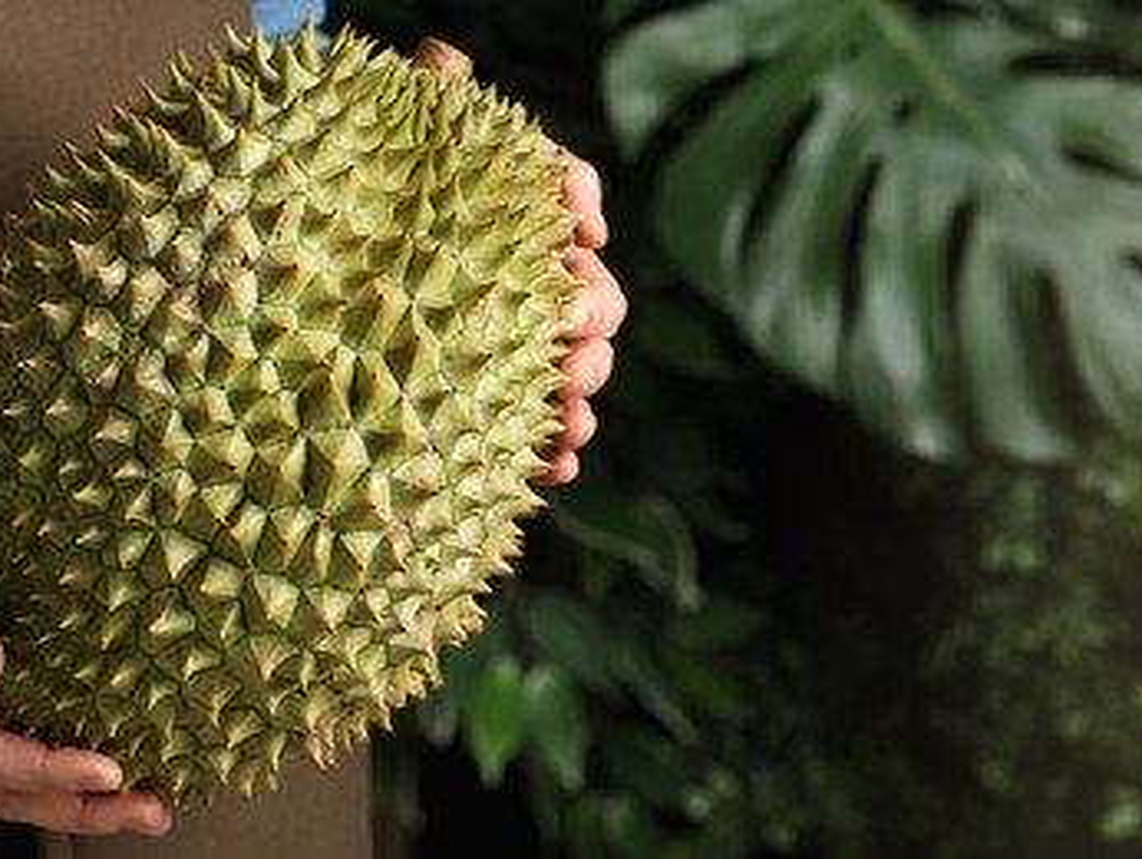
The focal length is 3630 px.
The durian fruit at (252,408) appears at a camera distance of 120.3 cm.
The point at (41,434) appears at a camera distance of 119.8 cm.
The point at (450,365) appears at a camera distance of 123.2 cm.
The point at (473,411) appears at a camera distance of 124.0 cm.
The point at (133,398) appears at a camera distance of 119.1 cm.
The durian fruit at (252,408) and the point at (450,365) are 7.1 cm apart.
